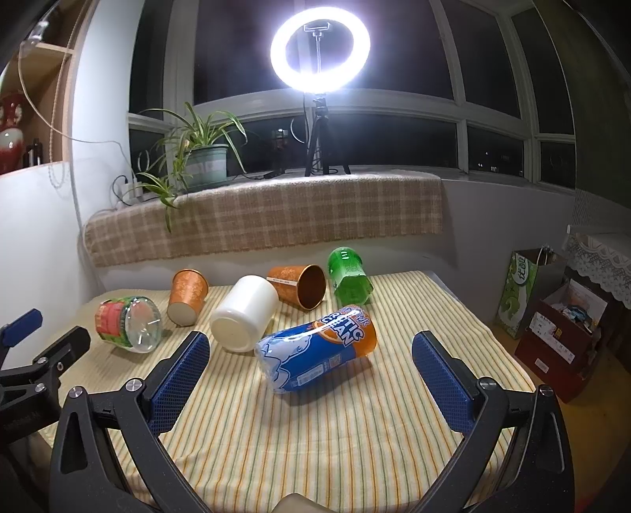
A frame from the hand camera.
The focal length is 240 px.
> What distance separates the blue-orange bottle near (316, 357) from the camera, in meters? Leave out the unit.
0.223
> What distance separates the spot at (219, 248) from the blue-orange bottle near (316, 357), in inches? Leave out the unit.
14.0
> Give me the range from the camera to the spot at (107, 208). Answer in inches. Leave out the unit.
21.9
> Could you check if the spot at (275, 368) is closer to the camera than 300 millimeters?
Yes.
